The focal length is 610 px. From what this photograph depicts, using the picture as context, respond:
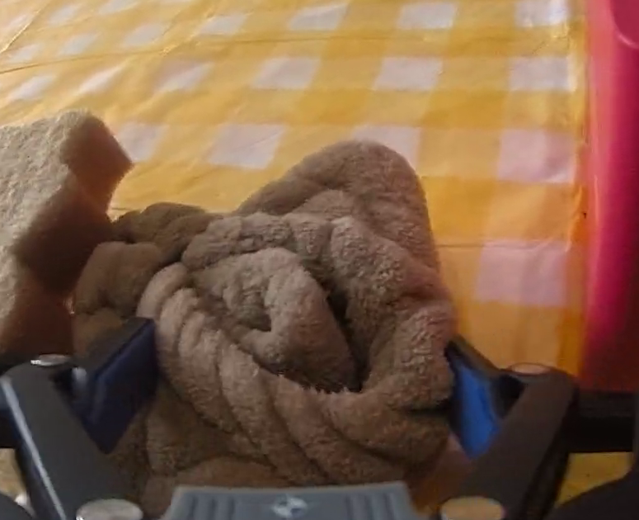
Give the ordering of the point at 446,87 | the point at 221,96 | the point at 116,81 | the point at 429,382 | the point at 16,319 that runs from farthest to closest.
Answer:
1. the point at 116,81
2. the point at 221,96
3. the point at 446,87
4. the point at 16,319
5. the point at 429,382

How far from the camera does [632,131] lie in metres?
0.085

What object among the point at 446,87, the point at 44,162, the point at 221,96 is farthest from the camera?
the point at 221,96

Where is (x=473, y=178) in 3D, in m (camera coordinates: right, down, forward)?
(0.057, -0.029, 0.222)

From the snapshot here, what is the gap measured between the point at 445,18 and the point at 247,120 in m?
0.116

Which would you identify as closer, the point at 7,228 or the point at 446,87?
the point at 7,228

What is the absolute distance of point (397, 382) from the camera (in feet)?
0.373

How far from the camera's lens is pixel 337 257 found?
0.133 m

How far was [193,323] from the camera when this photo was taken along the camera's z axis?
13.1 centimetres

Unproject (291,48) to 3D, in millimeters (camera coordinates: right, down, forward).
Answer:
(-14, -111, 312)

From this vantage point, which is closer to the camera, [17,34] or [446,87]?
[446,87]

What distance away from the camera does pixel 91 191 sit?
19.2 centimetres

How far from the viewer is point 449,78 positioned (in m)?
0.262

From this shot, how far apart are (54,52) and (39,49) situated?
0.95 inches

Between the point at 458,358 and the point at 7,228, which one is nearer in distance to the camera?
the point at 458,358

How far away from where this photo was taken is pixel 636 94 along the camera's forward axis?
0.081 meters

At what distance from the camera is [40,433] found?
2.92 inches

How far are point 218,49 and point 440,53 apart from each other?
0.424 feet

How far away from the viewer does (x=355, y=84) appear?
27.7cm

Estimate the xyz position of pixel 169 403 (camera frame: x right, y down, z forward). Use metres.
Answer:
(-0.032, 0.031, 0.128)

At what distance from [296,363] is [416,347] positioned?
2.4 centimetres

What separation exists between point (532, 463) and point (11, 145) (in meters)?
0.198

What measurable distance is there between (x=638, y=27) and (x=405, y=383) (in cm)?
7.3
